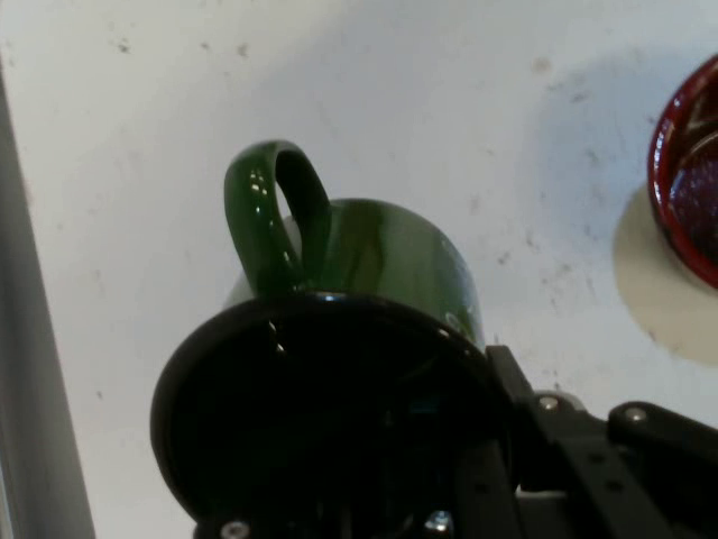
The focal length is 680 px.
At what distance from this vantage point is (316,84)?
402 mm

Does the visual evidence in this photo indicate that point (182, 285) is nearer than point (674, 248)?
No

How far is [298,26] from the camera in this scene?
0.41 meters

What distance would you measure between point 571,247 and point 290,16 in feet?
0.71

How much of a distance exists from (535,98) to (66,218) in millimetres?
312

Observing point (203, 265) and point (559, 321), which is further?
point (203, 265)

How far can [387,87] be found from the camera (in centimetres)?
38.5

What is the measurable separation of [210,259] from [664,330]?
25.9 centimetres

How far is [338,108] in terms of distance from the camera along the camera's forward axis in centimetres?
39.5

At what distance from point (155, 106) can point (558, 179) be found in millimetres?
259

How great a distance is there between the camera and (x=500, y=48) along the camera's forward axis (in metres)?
0.36

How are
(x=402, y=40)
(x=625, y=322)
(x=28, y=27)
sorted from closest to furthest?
1. (x=625, y=322)
2. (x=402, y=40)
3. (x=28, y=27)

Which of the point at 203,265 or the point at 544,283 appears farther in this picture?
the point at 203,265

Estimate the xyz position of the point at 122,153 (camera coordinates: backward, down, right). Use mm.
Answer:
(-448, -76, -155)

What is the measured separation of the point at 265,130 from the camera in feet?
1.35

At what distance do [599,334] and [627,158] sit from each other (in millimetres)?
87

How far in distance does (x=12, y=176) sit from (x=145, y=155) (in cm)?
12.0

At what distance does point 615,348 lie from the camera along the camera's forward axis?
33.2 centimetres

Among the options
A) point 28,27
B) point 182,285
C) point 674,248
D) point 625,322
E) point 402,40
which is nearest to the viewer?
point 674,248

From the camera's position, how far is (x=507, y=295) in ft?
1.16

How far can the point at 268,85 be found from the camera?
414 mm

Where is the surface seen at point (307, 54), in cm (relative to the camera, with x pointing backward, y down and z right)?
(-40.6, -12.8, -3.1)

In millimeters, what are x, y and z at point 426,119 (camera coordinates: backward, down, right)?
(-374, -83, 37)
